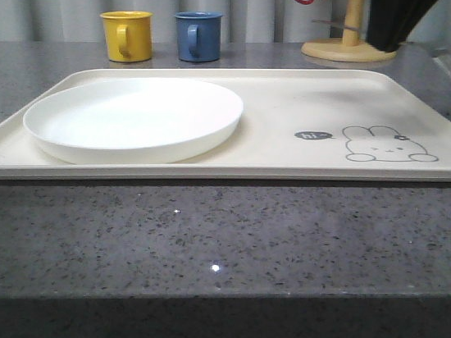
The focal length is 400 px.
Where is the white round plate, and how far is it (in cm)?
(64, 120), 37.8 cm
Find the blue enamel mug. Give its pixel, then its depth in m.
(198, 33), 0.593 m
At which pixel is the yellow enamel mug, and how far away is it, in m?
(128, 34), 0.588 m
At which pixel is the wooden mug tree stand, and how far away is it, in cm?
(351, 47), 66.5 cm
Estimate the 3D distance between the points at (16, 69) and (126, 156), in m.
0.647
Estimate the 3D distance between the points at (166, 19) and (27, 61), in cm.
28.9
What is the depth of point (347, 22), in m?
0.657
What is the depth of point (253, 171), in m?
0.266
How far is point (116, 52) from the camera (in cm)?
60.5
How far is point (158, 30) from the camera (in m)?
0.767
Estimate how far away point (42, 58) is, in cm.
85.3
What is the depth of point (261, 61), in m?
0.784
